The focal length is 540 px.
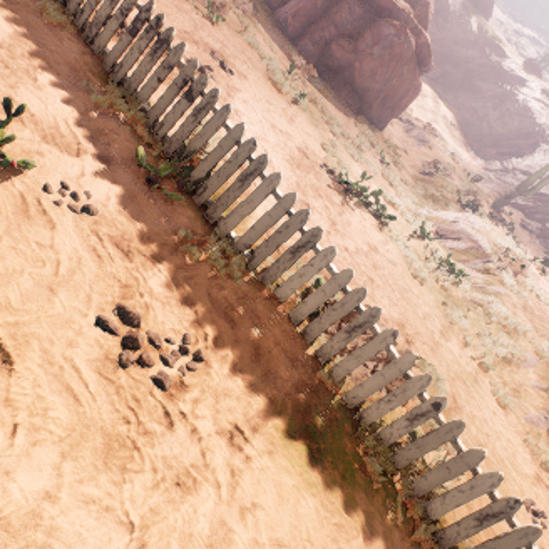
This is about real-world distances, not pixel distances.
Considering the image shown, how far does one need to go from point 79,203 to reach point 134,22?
10.1ft

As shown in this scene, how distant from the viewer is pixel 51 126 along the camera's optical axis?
5.05 meters

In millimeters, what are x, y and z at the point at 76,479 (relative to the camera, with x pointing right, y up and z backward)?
(-1120, -1152, -2970)

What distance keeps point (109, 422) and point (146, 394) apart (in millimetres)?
448

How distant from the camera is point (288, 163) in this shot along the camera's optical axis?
9308mm

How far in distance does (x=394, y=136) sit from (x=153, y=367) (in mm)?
26178

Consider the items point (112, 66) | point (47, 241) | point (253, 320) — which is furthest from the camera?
point (112, 66)

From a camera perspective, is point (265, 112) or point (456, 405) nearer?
point (456, 405)

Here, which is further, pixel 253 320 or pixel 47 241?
pixel 253 320

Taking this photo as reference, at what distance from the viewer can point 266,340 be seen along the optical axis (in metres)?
5.15

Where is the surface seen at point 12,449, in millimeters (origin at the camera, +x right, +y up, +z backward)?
(-1418, -944, -2840)

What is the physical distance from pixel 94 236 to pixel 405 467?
3.60m

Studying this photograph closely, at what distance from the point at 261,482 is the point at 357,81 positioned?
799 inches

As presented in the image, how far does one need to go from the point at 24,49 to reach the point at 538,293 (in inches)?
529

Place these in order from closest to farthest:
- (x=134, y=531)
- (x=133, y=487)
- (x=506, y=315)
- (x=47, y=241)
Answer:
1. (x=134, y=531)
2. (x=133, y=487)
3. (x=47, y=241)
4. (x=506, y=315)

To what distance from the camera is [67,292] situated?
152 inches

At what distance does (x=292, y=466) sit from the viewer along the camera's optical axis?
4.28 meters

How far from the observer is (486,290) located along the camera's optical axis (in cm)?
1280

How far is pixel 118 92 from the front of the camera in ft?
20.9

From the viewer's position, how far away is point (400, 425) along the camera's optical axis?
512 centimetres

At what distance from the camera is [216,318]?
4929mm

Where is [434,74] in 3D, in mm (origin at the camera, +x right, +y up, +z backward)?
(14457, 18222, -49381)

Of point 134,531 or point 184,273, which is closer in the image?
point 134,531
